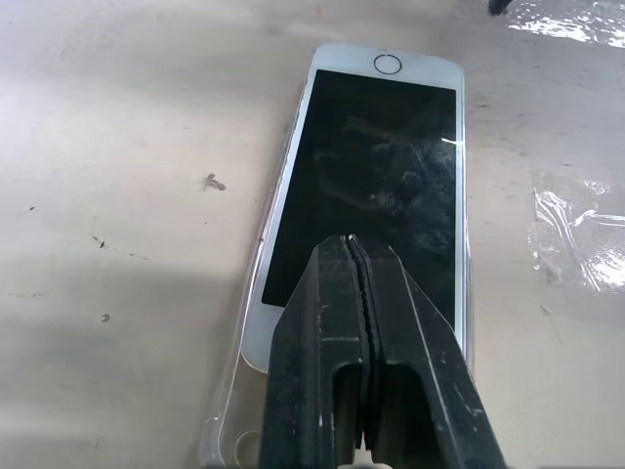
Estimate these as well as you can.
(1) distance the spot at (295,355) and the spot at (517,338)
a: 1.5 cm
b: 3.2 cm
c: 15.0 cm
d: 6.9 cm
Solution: d
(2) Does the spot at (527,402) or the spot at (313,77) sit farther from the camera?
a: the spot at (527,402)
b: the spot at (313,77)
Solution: b
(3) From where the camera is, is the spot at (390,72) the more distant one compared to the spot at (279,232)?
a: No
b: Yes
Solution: b
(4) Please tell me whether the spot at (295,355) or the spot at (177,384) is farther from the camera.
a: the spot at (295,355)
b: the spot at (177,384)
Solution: b
